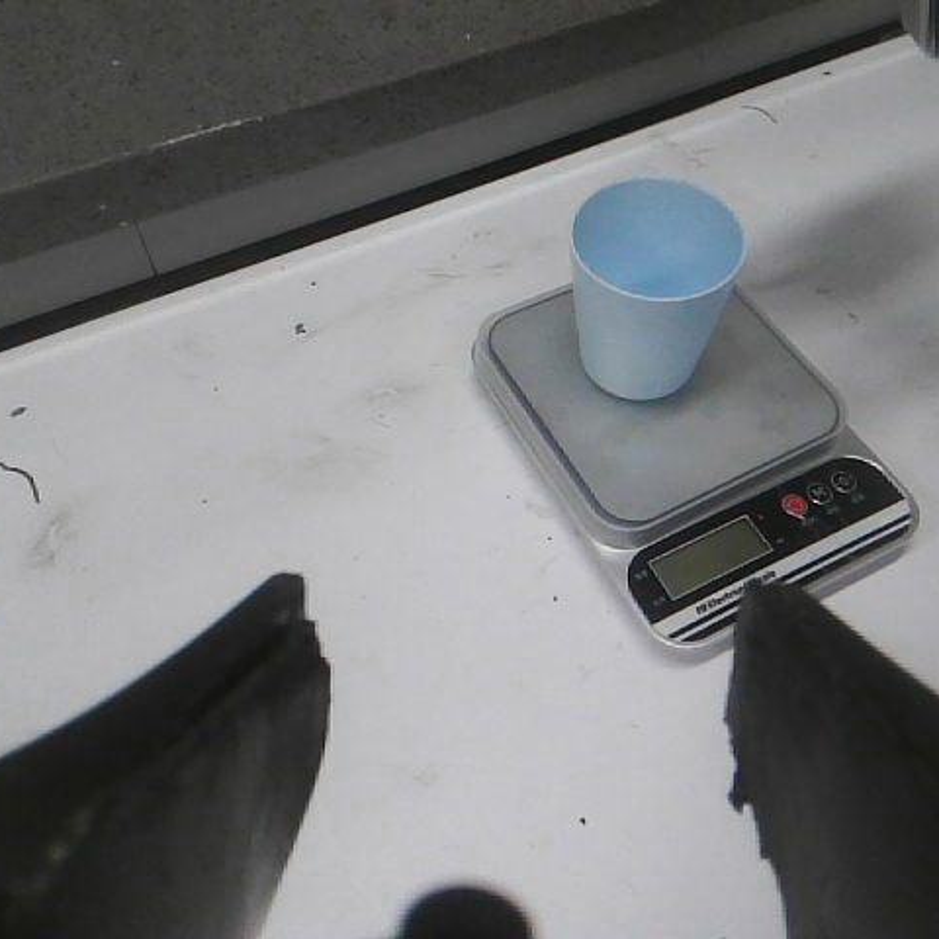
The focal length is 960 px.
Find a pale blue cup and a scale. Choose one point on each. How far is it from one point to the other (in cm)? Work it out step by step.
Pale blue cup: pixel (658, 243), depth ≈ 44.0 cm
Scale: pixel (705, 490), depth ≈ 43.3 cm
Offset across the image ≈ 11.4 cm
Depth offset = 44.0 - 43.3 = 0.7 cm
Distance = sqrt(offset across the image^2 + depth offset^2) = sqrt(11.4^2 + 0.7^2) = 11.4 cm
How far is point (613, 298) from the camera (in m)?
0.393
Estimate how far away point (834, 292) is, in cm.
56.0
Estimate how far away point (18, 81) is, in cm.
50.4
